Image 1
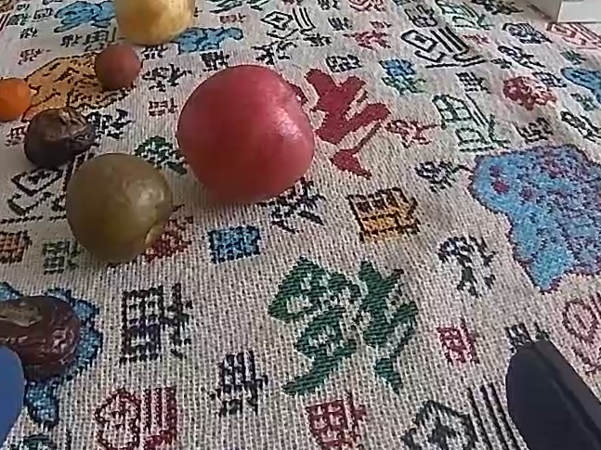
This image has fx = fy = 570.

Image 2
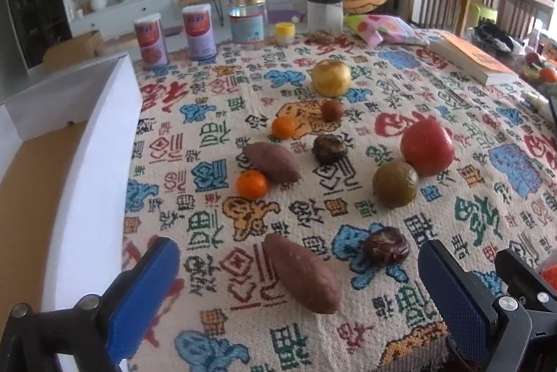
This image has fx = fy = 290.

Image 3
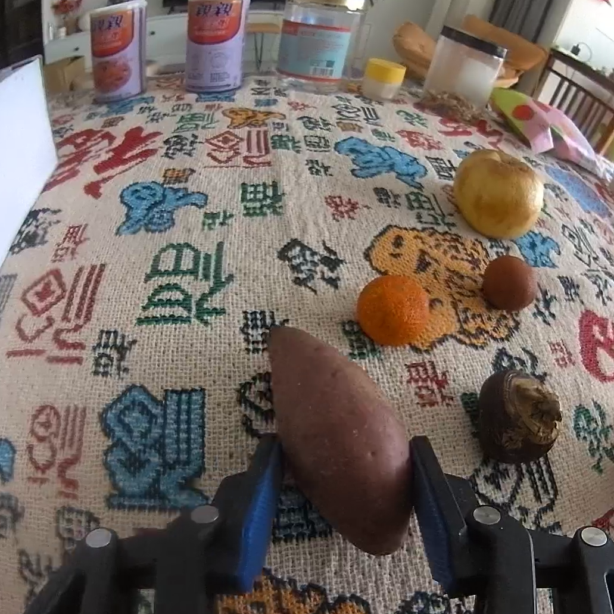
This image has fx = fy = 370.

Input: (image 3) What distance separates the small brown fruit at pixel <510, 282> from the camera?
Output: Depth: 18.1 cm.
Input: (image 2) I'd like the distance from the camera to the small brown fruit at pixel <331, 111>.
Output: The depth is 40.4 cm.
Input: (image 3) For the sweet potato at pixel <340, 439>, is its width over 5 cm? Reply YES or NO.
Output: NO
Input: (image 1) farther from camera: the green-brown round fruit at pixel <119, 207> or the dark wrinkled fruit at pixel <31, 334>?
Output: the green-brown round fruit
